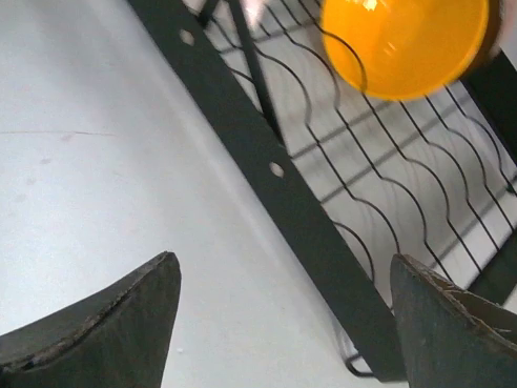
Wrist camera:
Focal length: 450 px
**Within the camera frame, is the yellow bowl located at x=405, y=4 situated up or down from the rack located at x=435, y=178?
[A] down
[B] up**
B

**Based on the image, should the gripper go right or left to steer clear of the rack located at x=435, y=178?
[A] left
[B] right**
A

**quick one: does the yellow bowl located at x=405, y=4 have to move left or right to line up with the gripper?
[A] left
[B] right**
A

